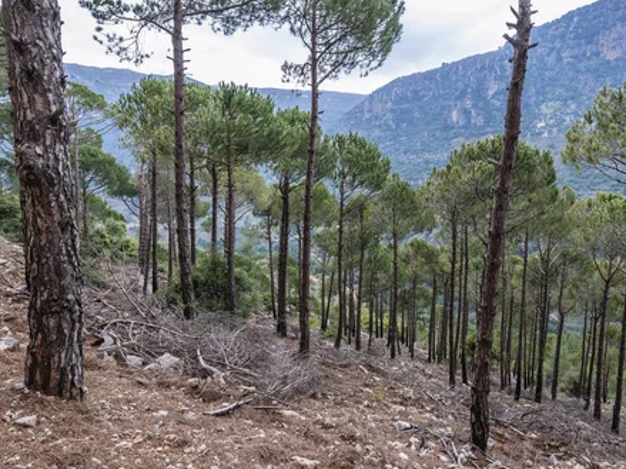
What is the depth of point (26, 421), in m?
2.730
